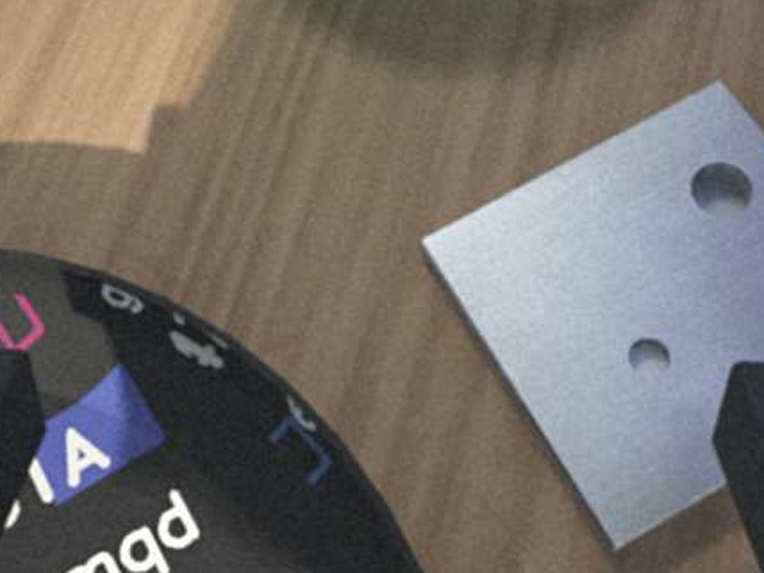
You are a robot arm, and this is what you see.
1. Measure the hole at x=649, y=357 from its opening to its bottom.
about 0.3 cm
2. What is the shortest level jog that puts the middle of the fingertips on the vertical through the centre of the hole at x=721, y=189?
about 7.0 cm
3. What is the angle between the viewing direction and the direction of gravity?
about 23°
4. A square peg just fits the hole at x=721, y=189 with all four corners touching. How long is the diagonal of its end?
about 1.1 cm
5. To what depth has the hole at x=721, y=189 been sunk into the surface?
about 0.6 cm
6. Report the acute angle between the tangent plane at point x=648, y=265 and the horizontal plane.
about 0°
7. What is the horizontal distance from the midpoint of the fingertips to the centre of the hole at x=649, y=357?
about 4.3 cm
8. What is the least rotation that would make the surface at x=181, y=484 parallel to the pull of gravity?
about 90°
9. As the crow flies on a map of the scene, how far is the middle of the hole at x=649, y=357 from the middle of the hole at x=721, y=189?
about 3.4 cm
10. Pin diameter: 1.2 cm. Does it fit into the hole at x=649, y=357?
no
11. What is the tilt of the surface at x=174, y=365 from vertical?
about 47°
